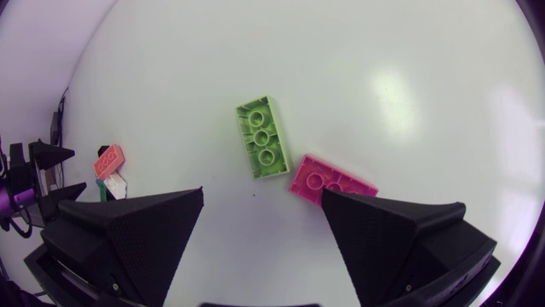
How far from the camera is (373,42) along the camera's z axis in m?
0.137

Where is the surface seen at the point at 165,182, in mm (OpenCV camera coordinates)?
(-129, 50, 225)

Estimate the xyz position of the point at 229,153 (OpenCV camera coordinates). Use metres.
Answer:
(-0.035, 0.010, 0.189)

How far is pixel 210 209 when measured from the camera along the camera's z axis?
199mm

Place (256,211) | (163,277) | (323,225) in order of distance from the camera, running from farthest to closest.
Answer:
(256,211), (323,225), (163,277)

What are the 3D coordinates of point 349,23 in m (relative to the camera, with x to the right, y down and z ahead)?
(0.079, -0.112, 0.144)

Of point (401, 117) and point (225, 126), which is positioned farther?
point (225, 126)

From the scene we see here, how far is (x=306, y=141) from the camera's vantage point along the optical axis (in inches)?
6.39

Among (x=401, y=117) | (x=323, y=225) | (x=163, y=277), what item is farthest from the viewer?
(x=323, y=225)

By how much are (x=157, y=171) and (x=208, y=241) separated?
0.374ft

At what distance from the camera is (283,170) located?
155 millimetres

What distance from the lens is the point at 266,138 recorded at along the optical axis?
160mm

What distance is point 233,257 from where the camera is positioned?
191 millimetres

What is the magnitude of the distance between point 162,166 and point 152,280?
0.197 metres

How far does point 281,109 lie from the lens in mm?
169

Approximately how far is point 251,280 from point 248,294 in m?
0.029

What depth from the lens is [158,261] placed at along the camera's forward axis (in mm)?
60

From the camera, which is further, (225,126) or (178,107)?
(178,107)

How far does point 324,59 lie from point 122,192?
0.358m

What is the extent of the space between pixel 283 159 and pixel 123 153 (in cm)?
27.8

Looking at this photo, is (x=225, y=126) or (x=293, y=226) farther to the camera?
(x=225, y=126)

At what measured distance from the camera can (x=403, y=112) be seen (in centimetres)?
13.1

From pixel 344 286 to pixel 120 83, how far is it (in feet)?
1.487
